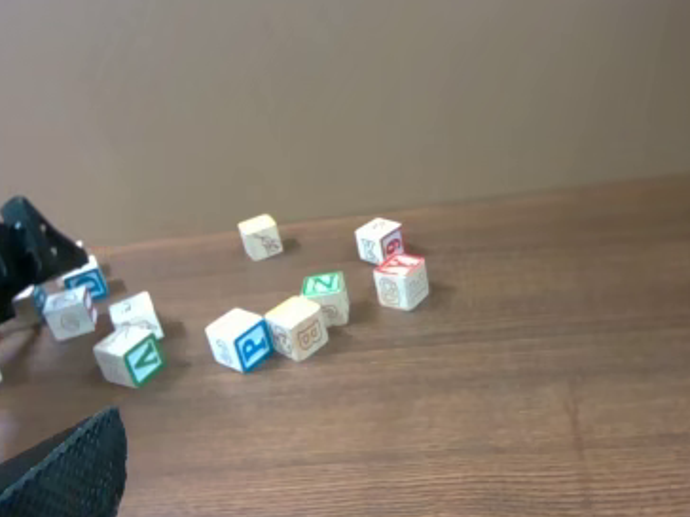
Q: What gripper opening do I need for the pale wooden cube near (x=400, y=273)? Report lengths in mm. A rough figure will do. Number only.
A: 39
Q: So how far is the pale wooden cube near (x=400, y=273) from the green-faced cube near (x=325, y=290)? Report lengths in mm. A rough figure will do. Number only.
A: 57
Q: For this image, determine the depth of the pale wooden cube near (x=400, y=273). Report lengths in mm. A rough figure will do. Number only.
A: 462
